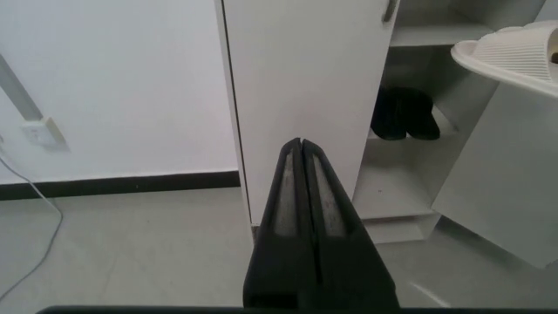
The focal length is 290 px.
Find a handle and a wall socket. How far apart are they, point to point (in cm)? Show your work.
Handle: pixel (390, 14), depth ~ 37.2 cm
Wall socket: pixel (41, 131), depth ~ 72.3 cm
Gap in the image plane ~ 75.7 cm
Depth gap = 72.3 - 37.2 = 35.1 cm
Distance = sqrt(gap in the image plane**2 + depth gap**2) = sqrt(75.7**2 + 35.1**2) = 83.4 cm
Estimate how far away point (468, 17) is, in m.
0.55
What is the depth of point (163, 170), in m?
0.87
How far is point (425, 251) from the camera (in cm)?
76.8
